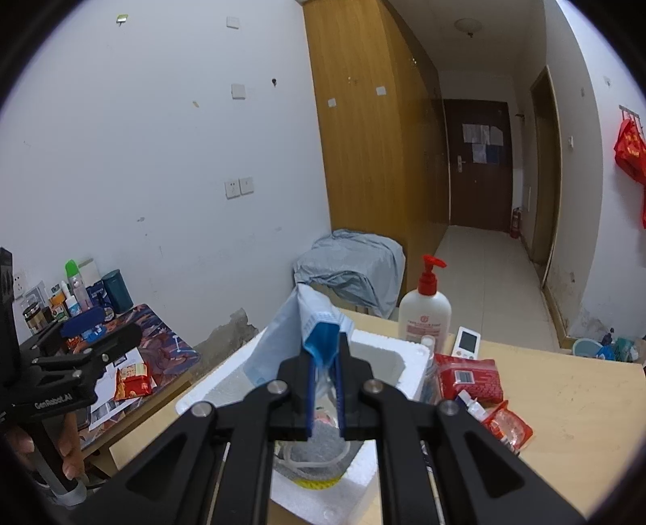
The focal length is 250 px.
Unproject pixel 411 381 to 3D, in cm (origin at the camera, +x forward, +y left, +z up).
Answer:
(17.9, -7.1, -8.7)

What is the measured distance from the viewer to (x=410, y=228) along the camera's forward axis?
63.00 inches

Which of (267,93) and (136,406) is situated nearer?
(136,406)

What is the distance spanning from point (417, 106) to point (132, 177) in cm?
198.1

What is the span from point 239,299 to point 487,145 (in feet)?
12.48

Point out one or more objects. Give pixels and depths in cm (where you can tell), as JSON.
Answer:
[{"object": "white foam box", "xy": [388, 343], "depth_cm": 22.5}, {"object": "pump bottle", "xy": [424, 311], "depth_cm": 32.4}, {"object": "grey cloth", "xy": [319, 440]}, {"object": "light blue face mask", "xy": [283, 335]}]

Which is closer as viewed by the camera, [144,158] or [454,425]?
[454,425]

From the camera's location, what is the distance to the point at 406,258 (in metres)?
1.64

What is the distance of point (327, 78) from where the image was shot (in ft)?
4.32

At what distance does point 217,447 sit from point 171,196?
106.4 cm

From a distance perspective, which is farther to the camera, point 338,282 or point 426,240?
point 426,240

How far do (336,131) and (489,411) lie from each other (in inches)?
67.15

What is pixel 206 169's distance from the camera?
37.89 inches

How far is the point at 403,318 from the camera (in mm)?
351

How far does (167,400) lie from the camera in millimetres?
384

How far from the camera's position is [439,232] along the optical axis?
2753 mm

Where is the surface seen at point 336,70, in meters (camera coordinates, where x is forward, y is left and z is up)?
(1.253, -0.089, 1.386)

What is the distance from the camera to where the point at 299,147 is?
4.663 ft
